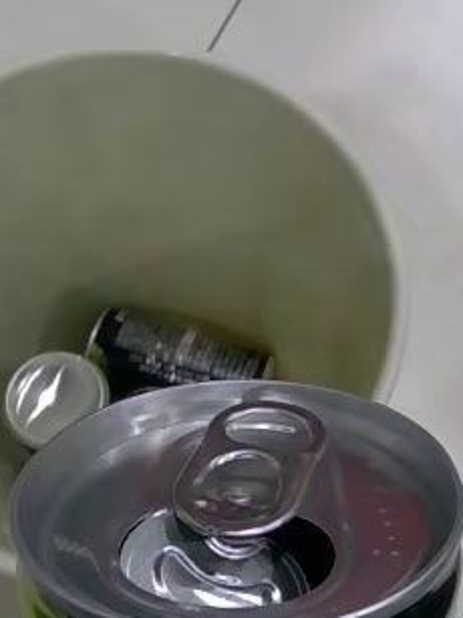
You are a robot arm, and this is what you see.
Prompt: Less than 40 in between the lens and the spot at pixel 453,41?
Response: Yep

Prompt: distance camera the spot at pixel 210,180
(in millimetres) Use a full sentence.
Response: The distance from the camera to the spot at pixel 210,180 is 367 mm.

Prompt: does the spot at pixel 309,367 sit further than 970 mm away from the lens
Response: Nope

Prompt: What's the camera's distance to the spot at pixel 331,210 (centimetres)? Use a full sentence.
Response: From the lens, the spot at pixel 331,210 is about 32.9 cm away.

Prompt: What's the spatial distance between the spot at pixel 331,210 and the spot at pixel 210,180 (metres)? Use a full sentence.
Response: As the crow flies, the spot at pixel 331,210 to the spot at pixel 210,180 is 0.066 m.

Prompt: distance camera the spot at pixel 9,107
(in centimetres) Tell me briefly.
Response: The spot at pixel 9,107 sits 32.2 cm from the camera.

